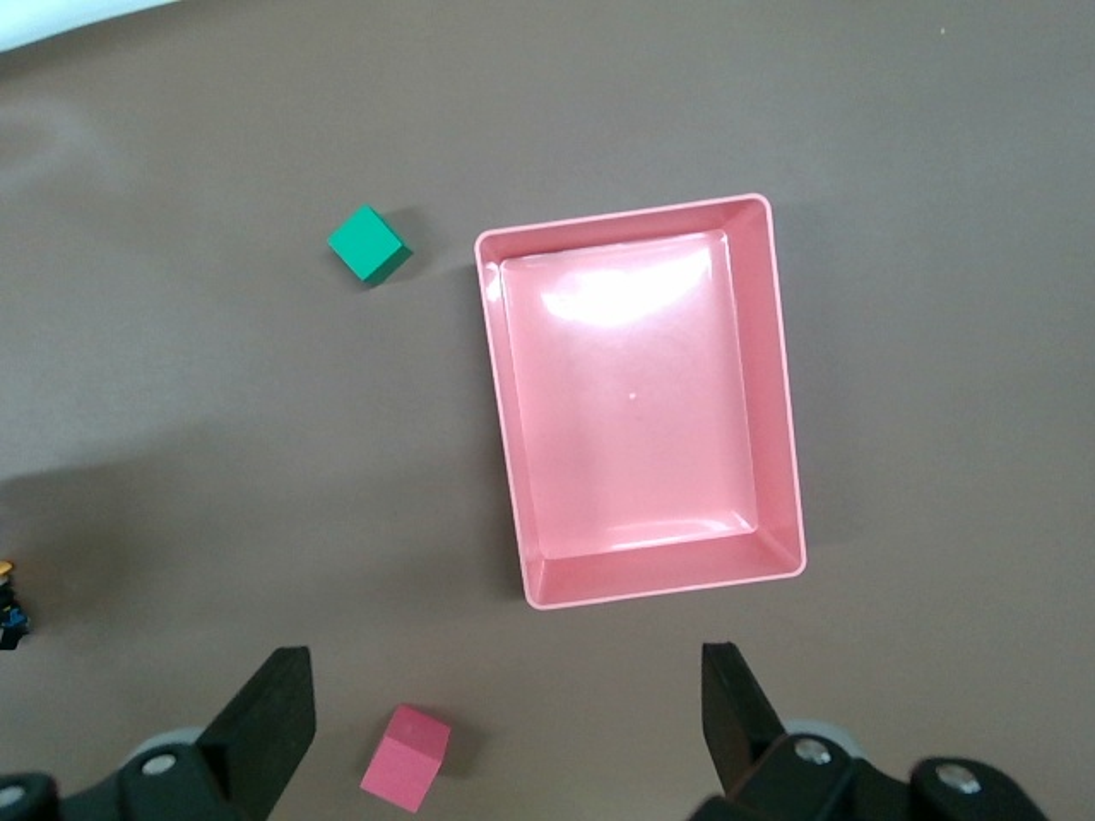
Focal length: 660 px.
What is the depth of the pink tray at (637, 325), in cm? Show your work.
True span: about 33.1 cm
Edges: (620, 214), (671, 590)
Span in the image = sqrt((671 - 620)^2 + (590 - 214)^2) = 379 px
Depth = focal length * true span / span in the image = 660 * 33.1 / 379 = 57.6 cm
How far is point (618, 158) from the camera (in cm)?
62.4
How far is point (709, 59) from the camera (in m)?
0.613
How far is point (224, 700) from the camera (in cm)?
69.0
